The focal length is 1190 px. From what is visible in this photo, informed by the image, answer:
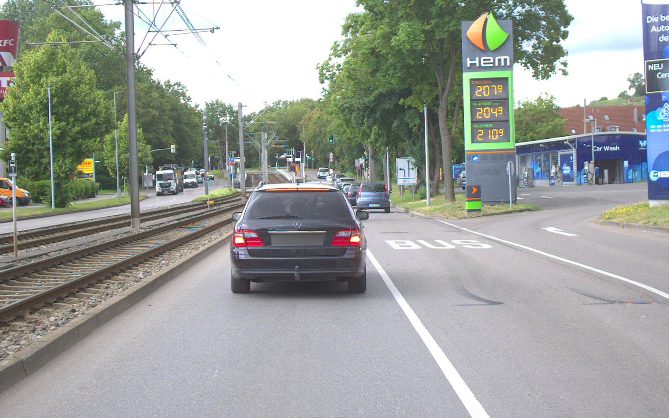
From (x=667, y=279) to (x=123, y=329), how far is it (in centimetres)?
915

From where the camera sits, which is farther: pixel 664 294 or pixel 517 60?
pixel 517 60

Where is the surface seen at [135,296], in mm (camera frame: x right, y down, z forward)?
(-2414, 1116, 14612)

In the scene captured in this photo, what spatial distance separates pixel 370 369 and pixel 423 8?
42.9 meters

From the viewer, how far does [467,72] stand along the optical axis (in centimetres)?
5468

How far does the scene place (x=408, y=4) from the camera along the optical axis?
51795 mm

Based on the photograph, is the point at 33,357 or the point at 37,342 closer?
the point at 33,357

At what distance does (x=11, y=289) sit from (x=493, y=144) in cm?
3368

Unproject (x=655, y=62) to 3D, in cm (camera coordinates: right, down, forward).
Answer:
(985, -429, 3631)

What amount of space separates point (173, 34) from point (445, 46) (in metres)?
21.4

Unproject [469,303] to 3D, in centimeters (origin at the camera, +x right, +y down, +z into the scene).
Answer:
(173, 124, 1510)

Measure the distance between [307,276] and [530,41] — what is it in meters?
43.0

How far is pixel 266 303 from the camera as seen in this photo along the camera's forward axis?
15.0 metres

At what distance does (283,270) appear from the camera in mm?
14398

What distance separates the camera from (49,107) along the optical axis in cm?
7979

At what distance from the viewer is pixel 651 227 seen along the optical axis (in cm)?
3085

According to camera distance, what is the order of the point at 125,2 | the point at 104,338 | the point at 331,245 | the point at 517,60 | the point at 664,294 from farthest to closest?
the point at 517,60
the point at 125,2
the point at 664,294
the point at 331,245
the point at 104,338

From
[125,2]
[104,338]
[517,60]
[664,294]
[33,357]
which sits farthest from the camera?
[517,60]

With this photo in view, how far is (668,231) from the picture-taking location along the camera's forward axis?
29.5 meters

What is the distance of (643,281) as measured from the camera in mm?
17651

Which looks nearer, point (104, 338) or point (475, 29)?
point (104, 338)

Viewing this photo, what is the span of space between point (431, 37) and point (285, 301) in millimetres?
35418

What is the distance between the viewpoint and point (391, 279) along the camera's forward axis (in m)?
18.7
